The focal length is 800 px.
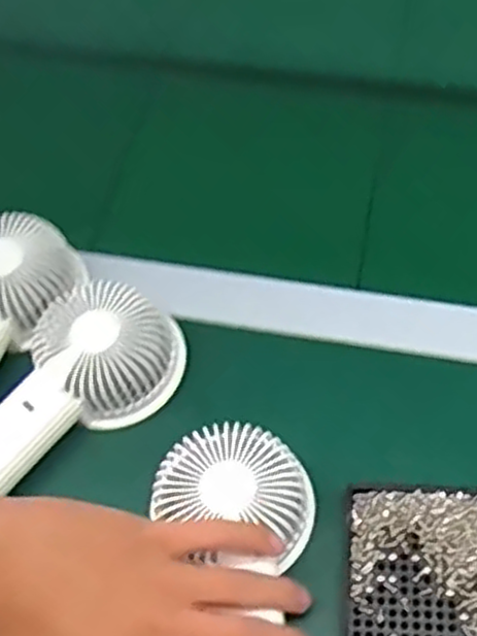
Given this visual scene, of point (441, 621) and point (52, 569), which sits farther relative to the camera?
point (441, 621)

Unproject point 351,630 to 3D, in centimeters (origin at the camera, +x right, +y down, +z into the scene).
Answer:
(5.8, 15.9, 39.0)

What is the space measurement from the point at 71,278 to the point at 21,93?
48.3cm

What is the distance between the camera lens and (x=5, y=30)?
32.42 inches

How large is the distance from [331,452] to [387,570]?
0.073m

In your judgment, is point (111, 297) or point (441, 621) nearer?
point (441, 621)

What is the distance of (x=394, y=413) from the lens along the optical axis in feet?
1.508

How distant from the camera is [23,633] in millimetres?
322

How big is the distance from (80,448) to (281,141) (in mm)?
306

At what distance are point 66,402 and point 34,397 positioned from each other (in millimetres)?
19

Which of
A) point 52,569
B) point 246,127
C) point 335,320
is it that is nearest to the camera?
point 52,569

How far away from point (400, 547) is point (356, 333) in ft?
0.479

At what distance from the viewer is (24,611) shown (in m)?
0.321

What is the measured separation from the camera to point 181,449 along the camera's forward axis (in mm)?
429

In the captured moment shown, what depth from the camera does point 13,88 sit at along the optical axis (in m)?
0.934

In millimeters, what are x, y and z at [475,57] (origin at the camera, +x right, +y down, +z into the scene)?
(220, -240, 749)

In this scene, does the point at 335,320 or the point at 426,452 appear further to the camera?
the point at 335,320

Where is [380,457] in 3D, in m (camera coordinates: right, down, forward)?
(0.081, 0.079, 0.444)

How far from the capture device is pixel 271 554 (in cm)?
39.0

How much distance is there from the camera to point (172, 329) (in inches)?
19.19

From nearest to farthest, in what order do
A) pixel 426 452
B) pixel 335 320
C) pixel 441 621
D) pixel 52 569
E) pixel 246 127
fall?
pixel 52 569 → pixel 441 621 → pixel 426 452 → pixel 335 320 → pixel 246 127

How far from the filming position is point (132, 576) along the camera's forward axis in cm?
34.8

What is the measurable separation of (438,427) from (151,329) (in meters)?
0.179
